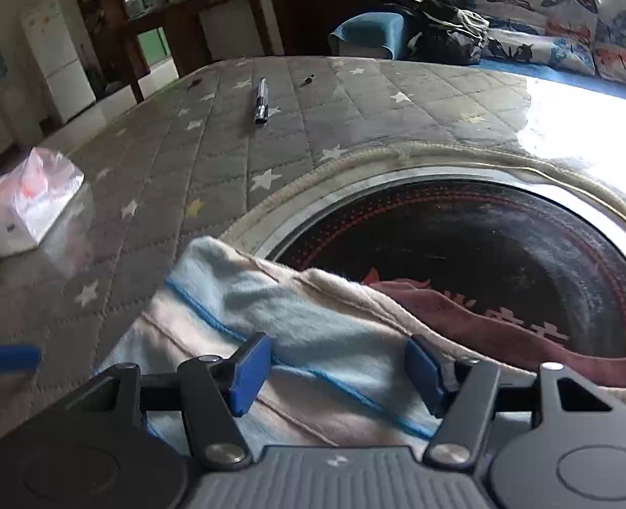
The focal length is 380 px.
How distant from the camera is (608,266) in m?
0.172

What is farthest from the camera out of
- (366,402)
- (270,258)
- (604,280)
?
(270,258)

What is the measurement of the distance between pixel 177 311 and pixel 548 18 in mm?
1747

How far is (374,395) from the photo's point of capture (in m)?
0.143

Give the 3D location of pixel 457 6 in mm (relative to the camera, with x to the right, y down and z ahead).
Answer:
(630, -1109, 1351)

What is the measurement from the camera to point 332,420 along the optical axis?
0.136m

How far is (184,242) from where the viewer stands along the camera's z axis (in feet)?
0.865

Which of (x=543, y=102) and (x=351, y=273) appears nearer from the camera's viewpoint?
(x=351, y=273)

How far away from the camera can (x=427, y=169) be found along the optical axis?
0.268m

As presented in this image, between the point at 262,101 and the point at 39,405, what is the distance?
36.3 centimetres

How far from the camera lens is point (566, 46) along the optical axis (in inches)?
43.59

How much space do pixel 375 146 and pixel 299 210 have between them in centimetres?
9.0

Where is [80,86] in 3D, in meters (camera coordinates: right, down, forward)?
(-2.767, -1.938, 3.560)

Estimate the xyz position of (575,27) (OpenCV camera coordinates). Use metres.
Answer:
(1.073, -0.945, 1.093)

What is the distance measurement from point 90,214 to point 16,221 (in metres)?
0.086

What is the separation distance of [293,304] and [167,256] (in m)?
0.124

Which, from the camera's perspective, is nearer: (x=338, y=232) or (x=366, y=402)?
(x=366, y=402)

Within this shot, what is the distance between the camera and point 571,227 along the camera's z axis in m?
0.198

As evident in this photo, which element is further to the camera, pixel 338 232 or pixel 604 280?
pixel 338 232

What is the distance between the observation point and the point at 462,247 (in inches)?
8.26

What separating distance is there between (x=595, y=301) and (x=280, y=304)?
166 mm

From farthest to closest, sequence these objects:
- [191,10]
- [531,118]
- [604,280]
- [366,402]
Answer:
[191,10]
[531,118]
[604,280]
[366,402]

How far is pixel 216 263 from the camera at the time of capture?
20.6 centimetres
